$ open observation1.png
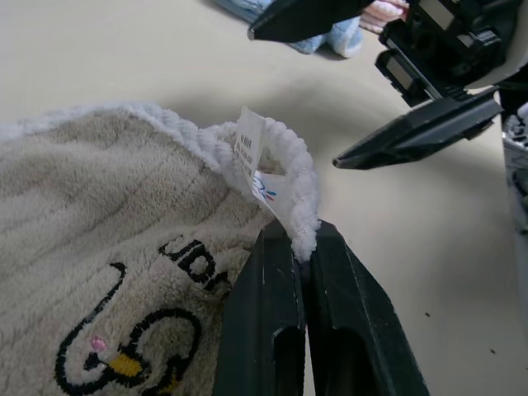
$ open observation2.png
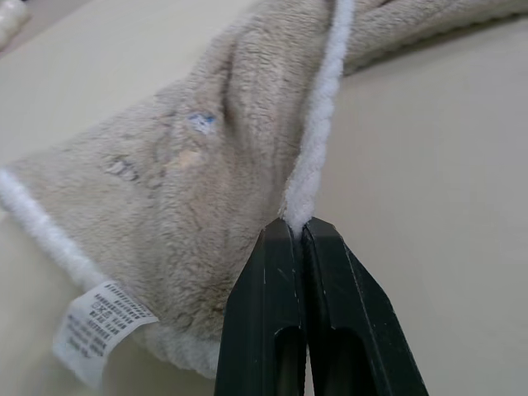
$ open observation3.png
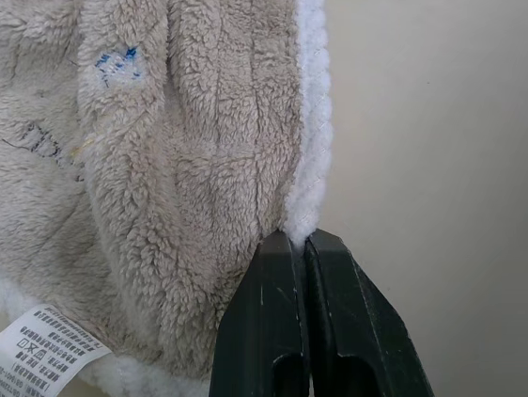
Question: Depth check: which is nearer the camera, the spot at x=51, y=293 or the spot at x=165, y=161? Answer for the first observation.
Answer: The spot at x=51, y=293

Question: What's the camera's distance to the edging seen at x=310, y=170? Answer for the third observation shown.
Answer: Approximately 96 millimeters

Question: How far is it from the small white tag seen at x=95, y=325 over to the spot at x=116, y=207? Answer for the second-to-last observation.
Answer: Approximately 47 millimeters

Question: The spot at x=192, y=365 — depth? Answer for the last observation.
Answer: Approximately 82 millimeters

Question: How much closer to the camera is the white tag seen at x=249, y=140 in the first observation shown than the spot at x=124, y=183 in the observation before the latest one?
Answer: 25 millimeters

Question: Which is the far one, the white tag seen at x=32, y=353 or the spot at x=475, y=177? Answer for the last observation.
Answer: The spot at x=475, y=177

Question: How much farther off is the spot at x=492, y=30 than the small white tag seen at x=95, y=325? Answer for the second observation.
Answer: Approximately 63 millimeters

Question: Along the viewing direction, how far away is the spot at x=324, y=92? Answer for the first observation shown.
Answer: Approximately 288 millimeters

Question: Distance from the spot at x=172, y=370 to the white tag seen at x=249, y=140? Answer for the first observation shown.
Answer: Approximately 69 millimeters

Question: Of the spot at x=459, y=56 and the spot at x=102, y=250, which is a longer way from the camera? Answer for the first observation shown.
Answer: The spot at x=459, y=56

